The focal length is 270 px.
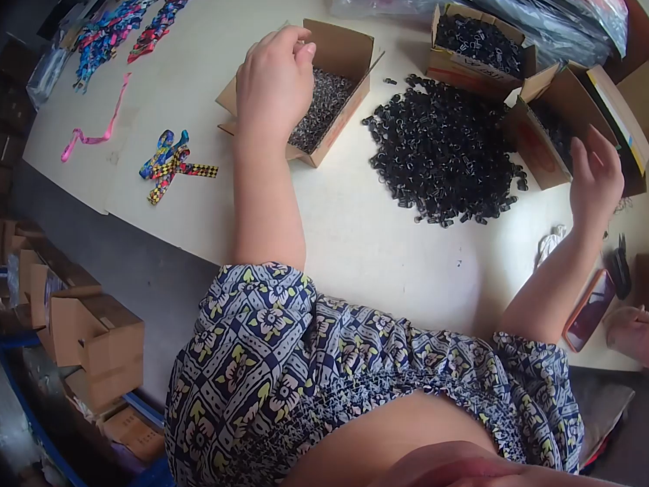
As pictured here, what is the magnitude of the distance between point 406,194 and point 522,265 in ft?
0.75

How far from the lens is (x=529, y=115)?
258 mm

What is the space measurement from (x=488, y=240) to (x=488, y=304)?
10.2cm

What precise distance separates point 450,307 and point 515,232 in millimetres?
164

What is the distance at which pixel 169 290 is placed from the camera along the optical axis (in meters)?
1.24

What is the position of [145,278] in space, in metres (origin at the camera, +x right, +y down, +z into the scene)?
(-1.037, 0.199, 1.285)

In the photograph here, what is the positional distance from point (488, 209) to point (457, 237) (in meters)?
0.07

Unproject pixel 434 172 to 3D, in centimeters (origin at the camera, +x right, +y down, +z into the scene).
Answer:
(15.8, -10.4, 35.7)

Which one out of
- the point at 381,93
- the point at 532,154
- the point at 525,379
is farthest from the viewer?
the point at 381,93

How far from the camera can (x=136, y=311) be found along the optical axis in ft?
4.36

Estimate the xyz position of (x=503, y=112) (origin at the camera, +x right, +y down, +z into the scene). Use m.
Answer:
(0.310, -0.232, 0.352)

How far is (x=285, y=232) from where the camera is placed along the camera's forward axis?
0.951ft

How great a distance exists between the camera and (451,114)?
1.143 feet

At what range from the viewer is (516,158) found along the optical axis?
1.136 feet

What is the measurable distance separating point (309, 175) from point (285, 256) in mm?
162

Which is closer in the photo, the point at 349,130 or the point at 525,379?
the point at 525,379

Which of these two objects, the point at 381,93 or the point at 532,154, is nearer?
the point at 532,154

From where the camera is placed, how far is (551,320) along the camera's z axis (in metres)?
0.23

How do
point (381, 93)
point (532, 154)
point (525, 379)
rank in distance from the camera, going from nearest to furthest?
point (525, 379) < point (532, 154) < point (381, 93)

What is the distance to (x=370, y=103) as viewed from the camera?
39.5 cm

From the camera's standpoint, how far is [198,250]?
0.43 m

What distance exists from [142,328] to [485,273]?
5.091 feet

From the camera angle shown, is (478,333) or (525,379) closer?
(525,379)
